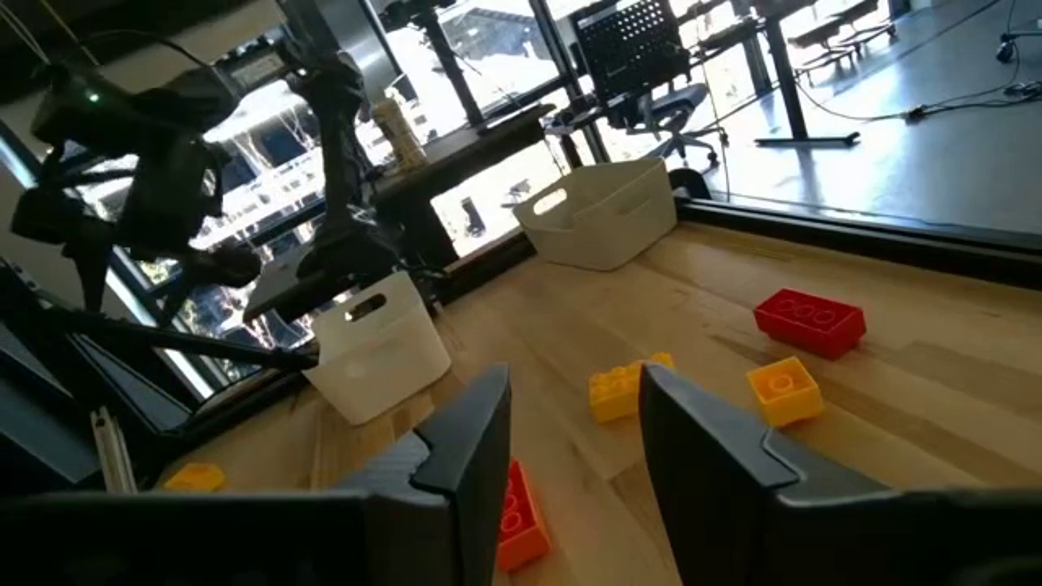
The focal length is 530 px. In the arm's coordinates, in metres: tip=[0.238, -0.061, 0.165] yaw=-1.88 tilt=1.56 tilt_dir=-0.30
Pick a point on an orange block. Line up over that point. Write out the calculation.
Orange block: at (787, 389)
Spot straight below the gripper: below the image
Offset right in the image ≈ 0.080 m
Offset up in the image ≈ 0.168 m
Image right, in the arm's axes = (cos(yaw), sin(yaw)) = (cos(-1.88), sin(-1.88)) = (-0.304, -0.953)
Image up, in the arm's axes = (-sin(yaw), cos(yaw)) = (0.953, -0.304)
Move = offset right × image right + offset up × image up = 0.080 × (-0.304, -0.953) + 0.168 × (0.953, -0.304) = (0.136, -0.127) m
Target = tip + move = (0.238, -0.061) + (0.136, -0.127) = (0.374, -0.188) m
Length of the move = √(0.136² + (-0.127)²) = 0.186 m
Lined up to begin with (within 0.02 m)? 0.186 ≥ 0.02, so no
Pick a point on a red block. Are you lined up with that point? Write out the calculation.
Red block: at (819, 324)
Spot straight below the gripper: below the image
Offset right in the image ≈ 0.124 m
Offset up in the image ≈ 0.215 m
Image right, in the arm's axes = (cos(yaw), sin(yaw)) = (cos(-1.88), sin(-1.88)) = (-0.304, -0.953)
Image up, in the arm's axes = (-sin(yaw), cos(yaw)) = (0.953, -0.304)
Move = offset right × image right + offset up × image up = 0.124 × (-0.304, -0.953) + 0.215 × (0.953, -0.304) = (0.167, -0.184) m
Target = tip + move = (0.238, -0.061) + (0.167, -0.184) = (0.405, -0.245) m
Length of the move = √(0.167² + (-0.184)²) = 0.248 m
Lined up (within 0.02 m)? 0.248 ≥ 0.02, so no
